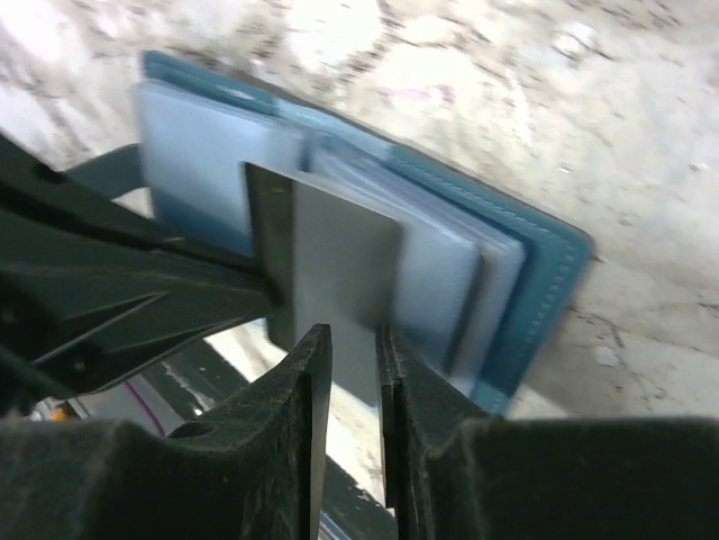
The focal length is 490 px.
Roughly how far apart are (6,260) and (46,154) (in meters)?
0.255

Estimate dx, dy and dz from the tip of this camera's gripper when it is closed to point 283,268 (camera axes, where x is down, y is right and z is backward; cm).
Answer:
(-2.0, -2.5, -1.8)

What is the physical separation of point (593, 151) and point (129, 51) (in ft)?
0.640

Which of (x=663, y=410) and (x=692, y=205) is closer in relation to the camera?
(x=692, y=205)

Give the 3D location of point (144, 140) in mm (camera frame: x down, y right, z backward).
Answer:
(-48, -79, -181)

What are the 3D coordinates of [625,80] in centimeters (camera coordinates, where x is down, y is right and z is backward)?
(-3.6, 5.1, -9.1)

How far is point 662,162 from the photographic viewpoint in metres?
0.093

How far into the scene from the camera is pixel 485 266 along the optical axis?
4.61 inches

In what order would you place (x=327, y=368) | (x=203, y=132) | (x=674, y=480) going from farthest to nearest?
(x=203, y=132) > (x=327, y=368) > (x=674, y=480)

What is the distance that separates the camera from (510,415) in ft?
0.485

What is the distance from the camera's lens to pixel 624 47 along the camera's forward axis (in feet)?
0.292

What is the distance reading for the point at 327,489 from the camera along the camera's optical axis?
27.4cm

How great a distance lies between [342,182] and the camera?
0.138 m

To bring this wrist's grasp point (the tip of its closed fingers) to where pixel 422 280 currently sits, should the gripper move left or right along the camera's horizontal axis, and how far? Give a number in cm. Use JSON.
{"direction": "right", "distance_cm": 1.8}

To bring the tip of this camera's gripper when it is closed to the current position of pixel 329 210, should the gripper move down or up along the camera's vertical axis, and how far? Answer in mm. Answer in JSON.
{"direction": "up", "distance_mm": 36}

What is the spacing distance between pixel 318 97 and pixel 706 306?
0.115 metres

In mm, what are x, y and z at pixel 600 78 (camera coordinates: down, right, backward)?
(-38, 47, -94)

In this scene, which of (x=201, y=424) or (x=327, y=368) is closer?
(x=201, y=424)

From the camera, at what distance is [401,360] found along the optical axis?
10.9 cm

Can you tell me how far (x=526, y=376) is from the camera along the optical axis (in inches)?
5.47

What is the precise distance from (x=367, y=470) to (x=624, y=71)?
0.650ft

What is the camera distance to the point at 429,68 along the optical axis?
11.8cm

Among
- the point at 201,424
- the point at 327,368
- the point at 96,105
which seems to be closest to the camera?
the point at 201,424

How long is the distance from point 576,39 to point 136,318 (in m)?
0.153

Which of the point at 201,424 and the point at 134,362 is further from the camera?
the point at 134,362

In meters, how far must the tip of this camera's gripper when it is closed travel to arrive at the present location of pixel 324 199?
0.041

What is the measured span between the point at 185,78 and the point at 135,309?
0.267ft
